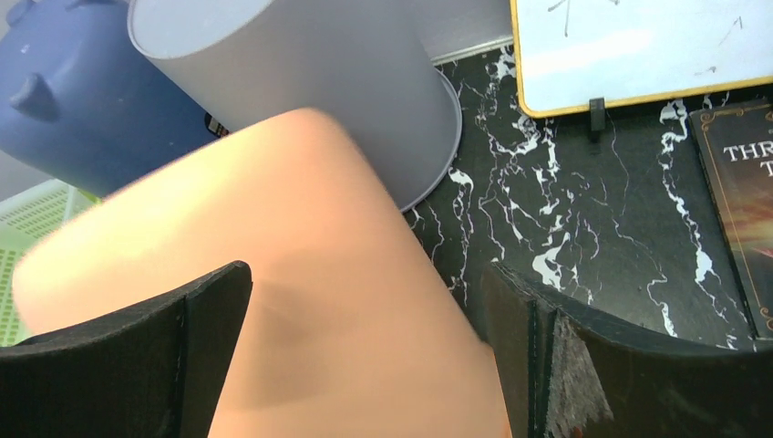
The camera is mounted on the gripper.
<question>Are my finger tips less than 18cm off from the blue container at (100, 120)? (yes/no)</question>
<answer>No</answer>
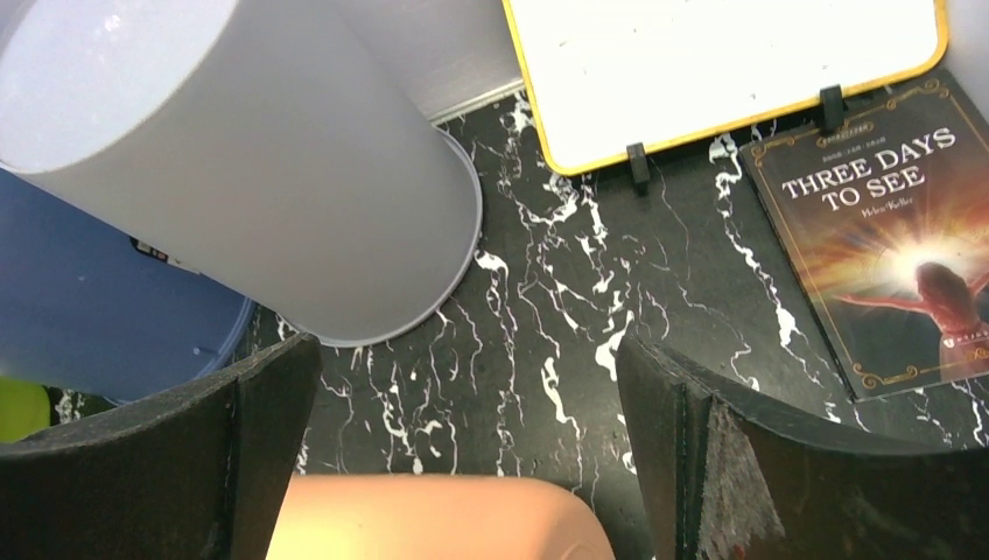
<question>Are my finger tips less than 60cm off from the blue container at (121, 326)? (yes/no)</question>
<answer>Yes</answer>
